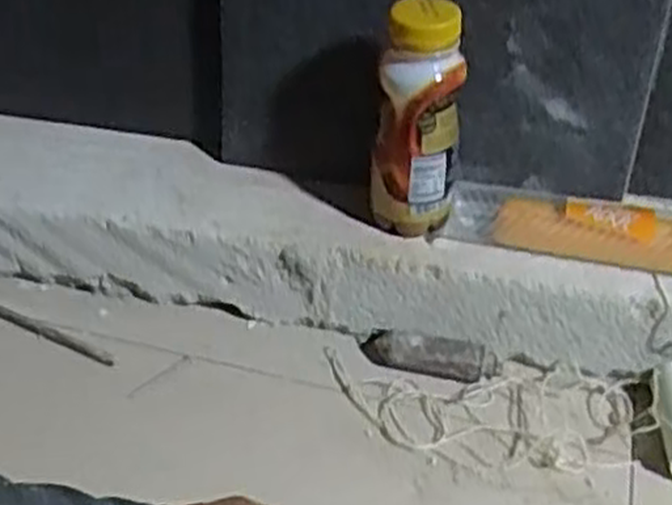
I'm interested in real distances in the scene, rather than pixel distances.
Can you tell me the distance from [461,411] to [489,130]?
0.179 metres

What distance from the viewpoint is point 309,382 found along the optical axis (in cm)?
58.6

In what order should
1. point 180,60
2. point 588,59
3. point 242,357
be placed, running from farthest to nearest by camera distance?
point 180,60
point 242,357
point 588,59

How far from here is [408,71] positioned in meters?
0.504

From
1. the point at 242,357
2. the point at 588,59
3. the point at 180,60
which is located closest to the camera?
the point at 588,59

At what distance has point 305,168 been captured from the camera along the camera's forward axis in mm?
633

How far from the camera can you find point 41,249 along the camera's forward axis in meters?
0.624

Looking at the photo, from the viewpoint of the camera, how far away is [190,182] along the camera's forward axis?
2.063 feet

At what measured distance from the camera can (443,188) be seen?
21.69 inches

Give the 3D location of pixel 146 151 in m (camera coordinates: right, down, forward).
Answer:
(-0.140, -0.074, 0.657)

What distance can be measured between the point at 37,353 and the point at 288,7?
0.956 ft

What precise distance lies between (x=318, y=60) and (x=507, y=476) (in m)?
0.285

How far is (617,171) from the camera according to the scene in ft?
1.864

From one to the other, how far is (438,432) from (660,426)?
0.126 m

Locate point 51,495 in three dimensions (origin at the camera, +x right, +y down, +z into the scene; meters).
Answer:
(-0.118, 0.101, 0.369)

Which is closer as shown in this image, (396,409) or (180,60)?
(396,409)

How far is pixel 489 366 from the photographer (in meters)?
0.576

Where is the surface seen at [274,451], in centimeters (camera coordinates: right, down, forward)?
(-3.8, 12.3, 55.5)

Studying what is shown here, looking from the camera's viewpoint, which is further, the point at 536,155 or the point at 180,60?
the point at 180,60

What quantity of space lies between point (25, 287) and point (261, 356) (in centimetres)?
19.3

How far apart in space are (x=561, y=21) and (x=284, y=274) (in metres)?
0.229

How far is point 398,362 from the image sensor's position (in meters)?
0.581

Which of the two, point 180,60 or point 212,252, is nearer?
point 212,252
